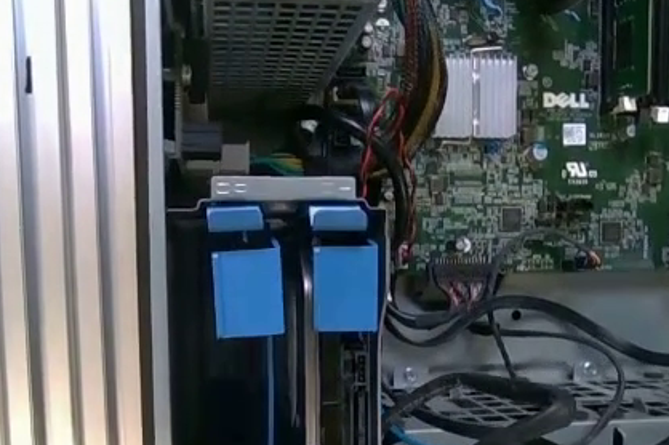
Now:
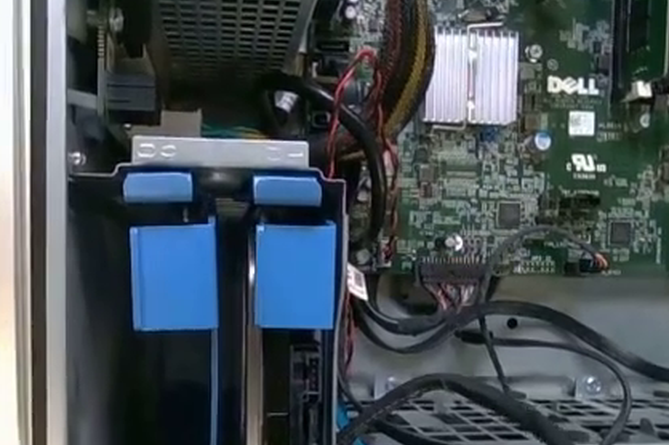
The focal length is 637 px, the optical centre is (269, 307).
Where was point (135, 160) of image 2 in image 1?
[214, 197]
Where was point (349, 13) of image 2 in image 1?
[365, 42]
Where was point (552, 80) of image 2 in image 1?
[547, 96]
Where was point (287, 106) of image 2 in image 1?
[311, 127]
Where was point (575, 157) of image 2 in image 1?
[569, 165]
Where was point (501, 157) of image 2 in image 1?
[503, 167]
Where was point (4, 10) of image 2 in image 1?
[48, 43]
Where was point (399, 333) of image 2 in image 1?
[416, 328]
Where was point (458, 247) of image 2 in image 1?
[467, 249]
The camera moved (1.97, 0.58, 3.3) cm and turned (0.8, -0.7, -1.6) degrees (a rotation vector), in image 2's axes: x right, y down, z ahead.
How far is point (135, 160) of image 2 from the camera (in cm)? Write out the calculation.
Same point in image 1: (214, 197)
Lens distortion: small
With the camera's turn undone = (214, 197) rotated by (-0.8, 0.7, 1.6) degrees = (225, 205)
Parallax in x = 225 - 135 = 90 px
Pixels from centre = 225 - 269 = -44 px
Depth = (focal length * move right - pixels from centre * move ahead) / parallax = (637 * 1.97 - (-44) * 3.3) / 90 = (1254.89 - (-145.2)) / 90 = 1400.09 / 90 = 15.6 cm
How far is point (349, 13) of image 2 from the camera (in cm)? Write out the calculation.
Same point in image 1: (365, 42)
Lens distortion: small
With the camera's turn undone = (365, 42) rotated by (-0.8, 0.7, 1.6) degrees = (380, 55)
Parallax in y = 55 - 13 = 42 px
Pixels from centre = 55 - 307 = -252 px
Depth = (focal length * move down - pixels from centre * move ahead) / parallax = (637 * 0.58 - (-252) * 3.3) / 42 = (369.46 - (-831.6)) / 42 = 1201.06 / 42 = 28.6 cm
